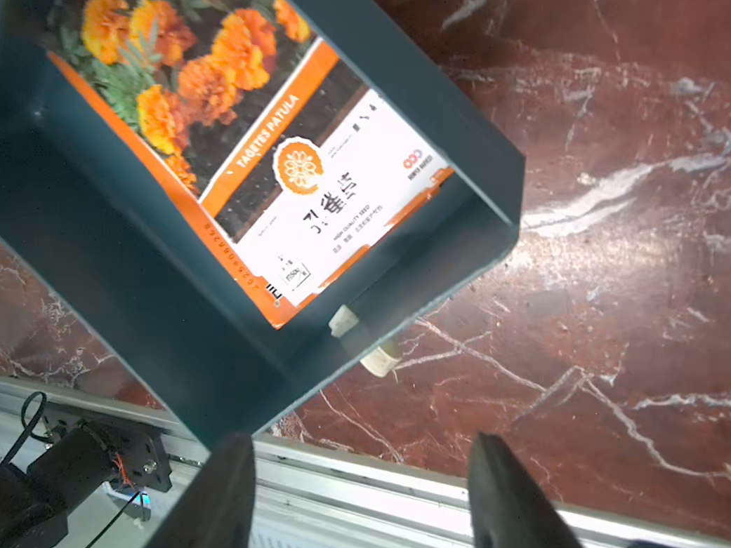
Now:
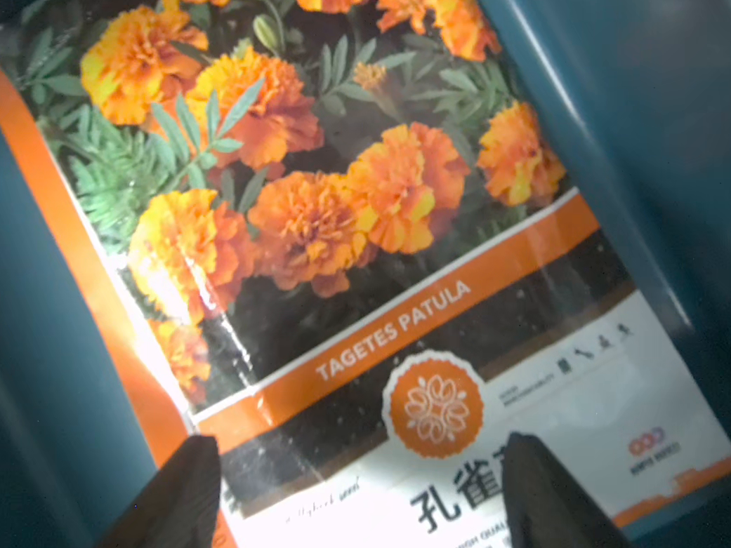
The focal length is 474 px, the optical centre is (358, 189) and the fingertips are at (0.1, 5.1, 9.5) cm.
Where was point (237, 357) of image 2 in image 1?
[201, 167]
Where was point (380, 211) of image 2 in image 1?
[236, 68]
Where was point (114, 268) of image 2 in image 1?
[140, 137]
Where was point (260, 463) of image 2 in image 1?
[231, 215]
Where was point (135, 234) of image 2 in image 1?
[139, 118]
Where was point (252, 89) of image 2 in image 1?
[154, 22]
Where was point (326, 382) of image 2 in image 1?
[244, 168]
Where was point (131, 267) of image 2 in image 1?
[145, 135]
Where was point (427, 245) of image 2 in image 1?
[267, 80]
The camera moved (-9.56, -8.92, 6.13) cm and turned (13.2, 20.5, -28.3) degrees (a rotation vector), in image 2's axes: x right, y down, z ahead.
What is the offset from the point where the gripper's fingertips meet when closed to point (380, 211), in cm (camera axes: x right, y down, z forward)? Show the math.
Same point in image 1: (236, 68)
Lens distortion: small
With the camera's turn undone = (236, 68) rotated by (-13.2, -20.5, 28.3) degrees = (104, 76)
Disparity in x = 104 − 380 = -276 px
Pixels from centre = 104 − 358 = -254 px
Depth = (focal length × move right − pixels from centre × move ahead) ÷ disparity = (474 × (-9.56) − (-254) × 6.13) ÷ (-276) = (-4531.44 − (-1557.02)) ÷ (-276) = -2974.42 ÷ (-276) = 10.8 cm
Right of the camera = (x − centre x) × depth ÷ focal length = (380 − 358) × 10.8 ÷ 474 = 0.5 cm
Down from the camera = (y − centre y) × depth ÷ focal length = (211 − 189) × 10.8 ÷ 474 = 0.5 cm
From the fingertips = (right, down, depth) − fingertips = (0.5, 0.5, 10.8) − (0.1, 5.1, 9.5) = (0.4, -4.6, 1.3) cm
Would the fingertips close on that exact spot? no
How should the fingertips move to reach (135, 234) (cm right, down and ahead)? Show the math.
Same point in image 1: (139, 118)
Lens distortion: small
With the camera's turn undone = (139, 118) rotated by (-13.2, -20.5, 28.3) degrees = (-45, 58)
Disparity in x = -45 − 135 = -180 px
Pixels from centre = -45 − 358 = -403 px
Depth = (focal length × move right − pixels from centre × move ahead) ÷ disparity = (474 × (-9.56) − (-403) × 6.13) ÷ (-180) = (-4531.44 − (-2470.39)) ÷ (-180) = -2061.05 ÷ (-180) = 11.5 cm
Right of the camera = (x − centre x) × depth ÷ focal length = (135 − 358) × 11.5 ÷ 474 = -5.4 cm
Down from the camera = (y − centre y) × depth ÷ focal length = (234 − 189) × 11.5 ÷ 474 = 1.1 cm
From the fingertips = (right, down, depth) − fingertips = (-5.4, 1.1, 11.5) − (0.1, 5.1, 9.5) = (-5.5, -4.0, 2.0) cm
Would the fingertips close on that exact spot? no
